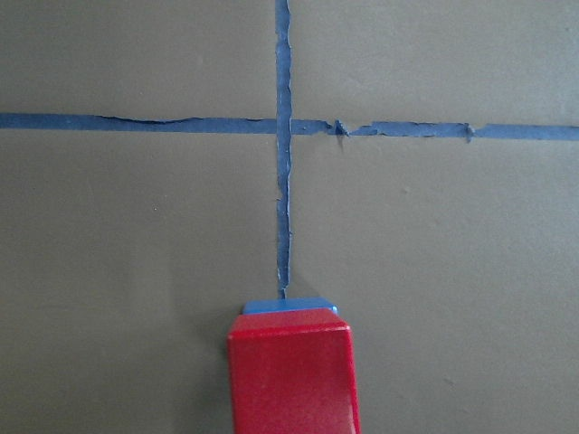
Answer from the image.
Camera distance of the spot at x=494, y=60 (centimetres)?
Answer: 31.4
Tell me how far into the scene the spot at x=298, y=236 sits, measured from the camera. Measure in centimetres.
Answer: 28.6
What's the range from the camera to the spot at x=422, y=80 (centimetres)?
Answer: 30.6
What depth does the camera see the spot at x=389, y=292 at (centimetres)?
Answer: 28.9
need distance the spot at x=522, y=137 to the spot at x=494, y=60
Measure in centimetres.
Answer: 6.2
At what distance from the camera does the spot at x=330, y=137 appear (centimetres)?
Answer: 29.5
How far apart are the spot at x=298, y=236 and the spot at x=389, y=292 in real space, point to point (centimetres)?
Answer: 7.4
